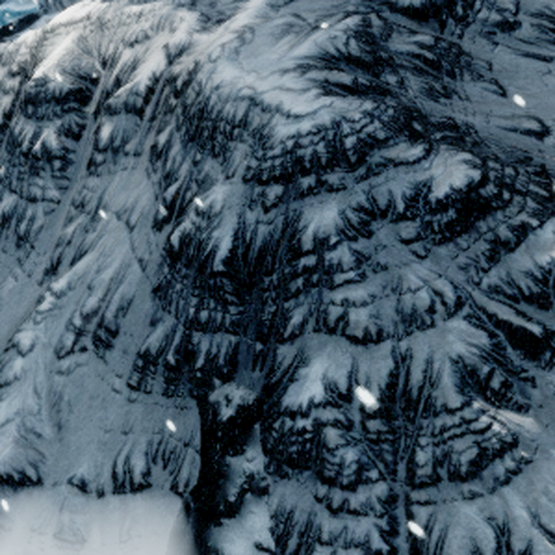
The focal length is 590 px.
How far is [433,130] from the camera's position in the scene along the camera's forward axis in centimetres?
416

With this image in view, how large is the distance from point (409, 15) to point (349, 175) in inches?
92.3

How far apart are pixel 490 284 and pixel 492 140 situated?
4.23 ft

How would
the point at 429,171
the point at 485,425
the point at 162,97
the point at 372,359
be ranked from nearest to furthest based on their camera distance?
the point at 485,425, the point at 372,359, the point at 429,171, the point at 162,97

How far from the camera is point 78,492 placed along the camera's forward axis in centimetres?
409

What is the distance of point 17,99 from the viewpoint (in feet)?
24.4

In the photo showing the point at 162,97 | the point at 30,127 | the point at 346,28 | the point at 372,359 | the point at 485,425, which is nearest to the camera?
the point at 485,425

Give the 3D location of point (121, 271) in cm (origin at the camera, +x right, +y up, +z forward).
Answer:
(-134, 4, 488)

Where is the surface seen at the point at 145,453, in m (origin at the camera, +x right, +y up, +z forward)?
(-0.94, -1.25, 4.06)

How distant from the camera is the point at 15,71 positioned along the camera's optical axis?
296 inches

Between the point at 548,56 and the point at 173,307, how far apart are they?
139 inches

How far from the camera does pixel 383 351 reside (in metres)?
3.49

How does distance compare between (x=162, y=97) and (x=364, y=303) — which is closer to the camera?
(x=364, y=303)

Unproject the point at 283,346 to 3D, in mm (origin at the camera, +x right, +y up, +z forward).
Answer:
(10, -436, 3767)

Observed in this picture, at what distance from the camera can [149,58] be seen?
20.2 ft

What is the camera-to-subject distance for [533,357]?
11.2ft

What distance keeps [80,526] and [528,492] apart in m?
2.81

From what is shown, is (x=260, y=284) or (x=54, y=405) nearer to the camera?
(x=260, y=284)

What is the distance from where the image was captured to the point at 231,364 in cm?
393

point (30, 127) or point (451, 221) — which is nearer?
point (451, 221)

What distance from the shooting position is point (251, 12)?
572 centimetres

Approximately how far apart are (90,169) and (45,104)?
1.28m

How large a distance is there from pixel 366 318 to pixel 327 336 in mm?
251
